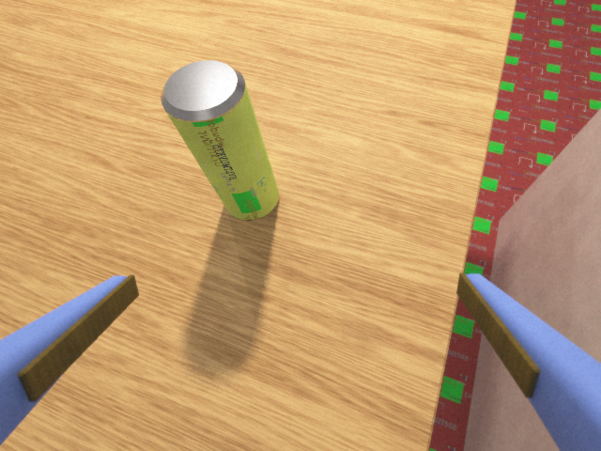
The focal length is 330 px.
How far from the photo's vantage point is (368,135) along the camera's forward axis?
35.0 cm

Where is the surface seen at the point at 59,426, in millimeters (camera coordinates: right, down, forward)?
(-174, 146, 256)

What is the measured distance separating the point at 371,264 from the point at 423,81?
0.242 meters

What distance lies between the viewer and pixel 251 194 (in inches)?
10.93

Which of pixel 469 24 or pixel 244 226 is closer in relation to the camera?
pixel 244 226

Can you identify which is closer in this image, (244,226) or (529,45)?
(244,226)

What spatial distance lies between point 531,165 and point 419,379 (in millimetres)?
1417

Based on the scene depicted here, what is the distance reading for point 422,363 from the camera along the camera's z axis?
24.3cm

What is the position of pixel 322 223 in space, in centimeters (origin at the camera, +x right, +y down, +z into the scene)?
(2.1, -0.2, 30.8)

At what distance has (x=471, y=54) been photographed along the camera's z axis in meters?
0.392

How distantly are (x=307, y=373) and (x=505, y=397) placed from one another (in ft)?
2.486

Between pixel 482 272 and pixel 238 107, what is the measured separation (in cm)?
116.3

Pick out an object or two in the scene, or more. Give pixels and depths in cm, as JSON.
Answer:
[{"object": "can", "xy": [223, 135], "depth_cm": 21.5}]

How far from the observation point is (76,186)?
0.359 meters

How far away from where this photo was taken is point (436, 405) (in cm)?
23.0

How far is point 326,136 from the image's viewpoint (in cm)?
35.5

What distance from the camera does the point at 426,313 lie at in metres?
0.259

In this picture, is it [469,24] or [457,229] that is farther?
[469,24]
